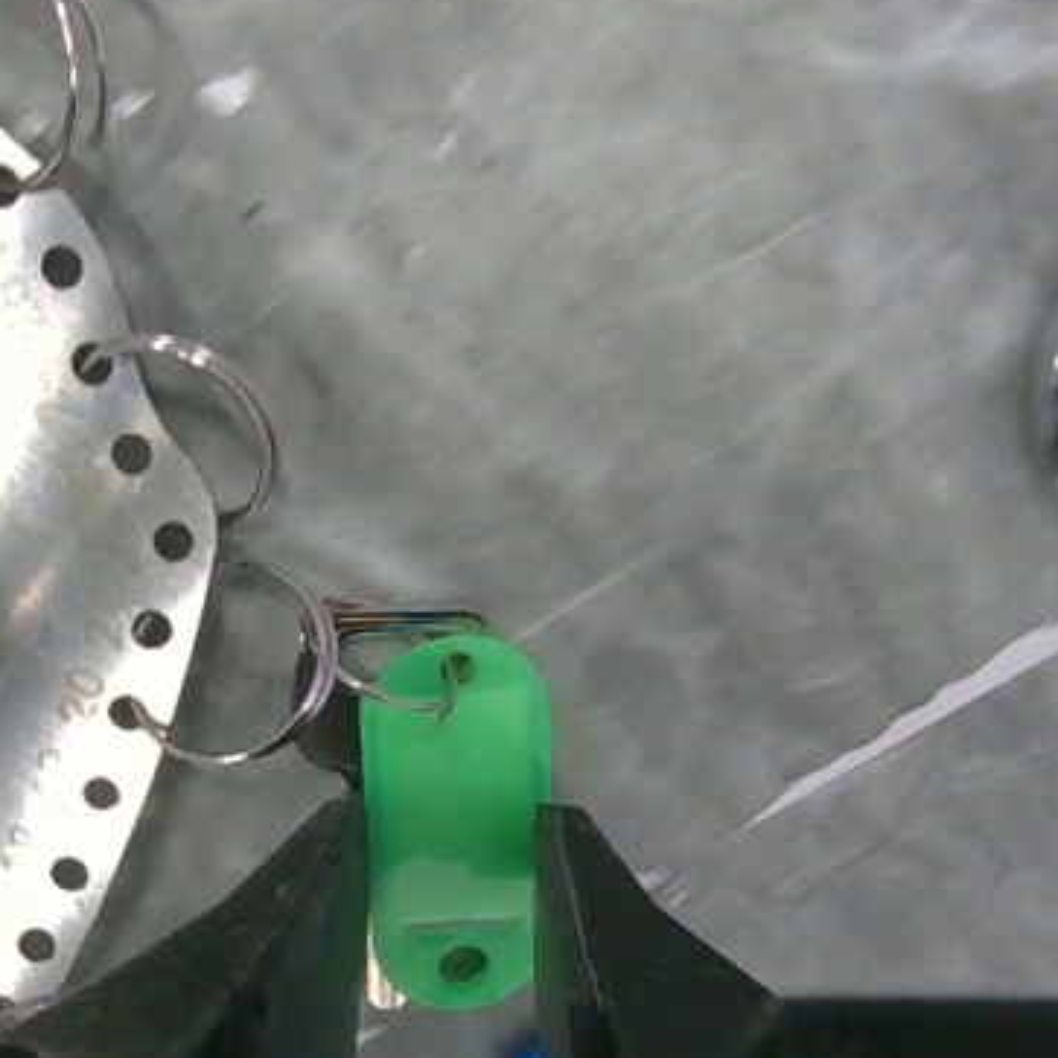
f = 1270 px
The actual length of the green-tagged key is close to 0.04 metres.
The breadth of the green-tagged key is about 0.02 metres.
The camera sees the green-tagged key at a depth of 0.14 metres.
